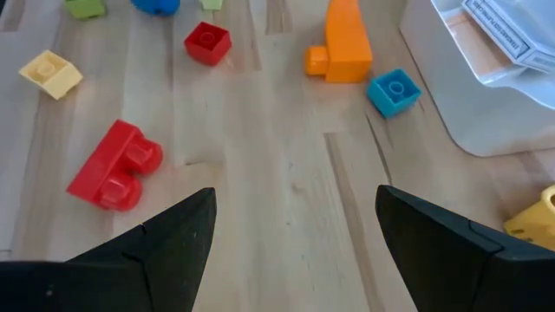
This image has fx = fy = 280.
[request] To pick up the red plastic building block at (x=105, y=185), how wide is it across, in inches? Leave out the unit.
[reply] 1.7
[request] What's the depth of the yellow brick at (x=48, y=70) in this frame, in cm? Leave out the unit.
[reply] 25.1
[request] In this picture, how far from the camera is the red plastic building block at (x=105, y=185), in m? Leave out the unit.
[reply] 0.198
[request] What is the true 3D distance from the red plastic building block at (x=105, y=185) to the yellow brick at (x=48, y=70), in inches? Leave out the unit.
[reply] 5.4
